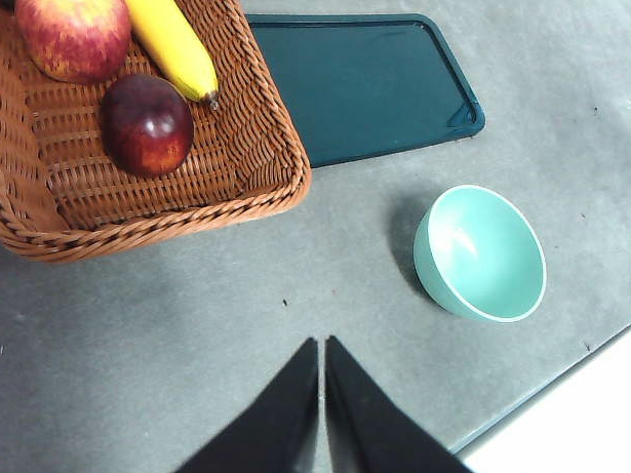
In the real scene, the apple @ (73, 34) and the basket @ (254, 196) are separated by 15.1 centimeters, point to point.
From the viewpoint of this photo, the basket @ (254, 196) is 31.3 centimeters away.
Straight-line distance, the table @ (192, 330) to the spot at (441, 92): 37.9 centimeters.
